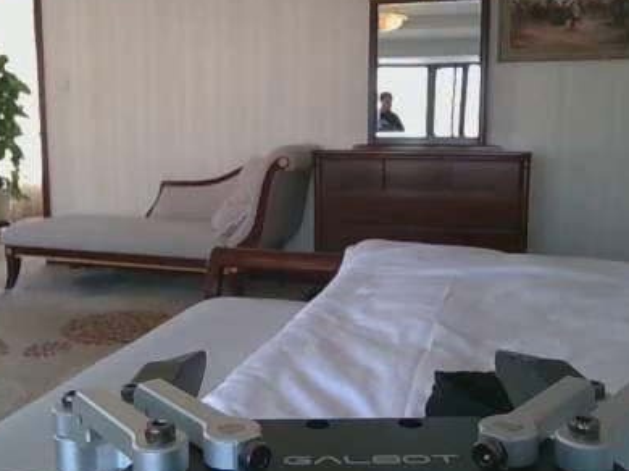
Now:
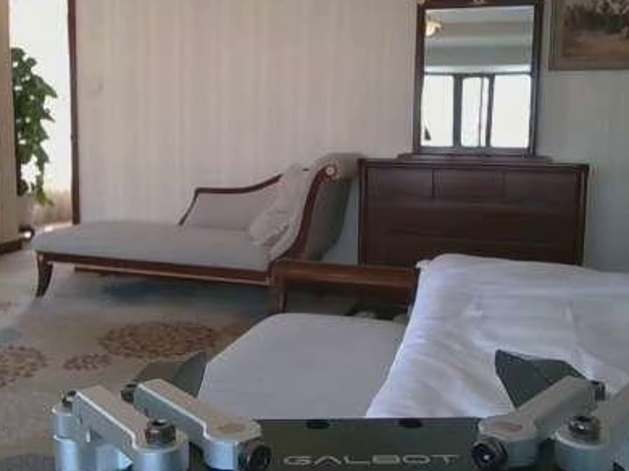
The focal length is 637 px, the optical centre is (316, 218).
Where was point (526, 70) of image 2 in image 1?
[476, 61]
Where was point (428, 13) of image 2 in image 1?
[382, 8]
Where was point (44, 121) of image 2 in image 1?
[18, 118]
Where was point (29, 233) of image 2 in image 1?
[5, 227]
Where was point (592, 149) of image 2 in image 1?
[539, 137]
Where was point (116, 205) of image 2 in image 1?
[86, 199]
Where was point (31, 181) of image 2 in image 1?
[6, 177]
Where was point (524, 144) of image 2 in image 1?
[475, 133]
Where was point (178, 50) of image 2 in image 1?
[141, 47]
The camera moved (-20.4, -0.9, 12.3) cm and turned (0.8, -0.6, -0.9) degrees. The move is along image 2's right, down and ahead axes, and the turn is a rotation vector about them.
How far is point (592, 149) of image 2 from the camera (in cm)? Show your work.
In image 1: (539, 137)
Lens distortion: small
Without the rotation = (539, 137) rotated by (-0.8, 0.6, 0.9) degrees = (547, 149)
Parallax in x = 547 − 592 = -45 px
Pixels from centre = 547 − 316 = 231 px
Depth = (focal length × move right − pixels from centre × move ahead) / parallax = (637 × (-20.4) − 231 × 12.3) / (-45) = (-12994.8 − 2841.3) / (-45) = -15836.1 / (-45) = 351.9 cm
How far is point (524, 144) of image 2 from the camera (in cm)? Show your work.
In image 1: (475, 133)
Lens distortion: small
Without the rotation = (475, 133) rotated by (-0.8, 0.6, 0.9) degrees = (483, 144)
Parallax in x = 483 − 524 = -41 px
Pixels from centre = 483 − 316 = 167 px
Depth = (focal length × move right − pixels from centre × move ahead) / parallax = (637 × (-20.4) − 167 × 12.3) / (-41) = (-12994.8 − 2054.1) / (-41) = -15048.9 / (-41) = 367.0 cm
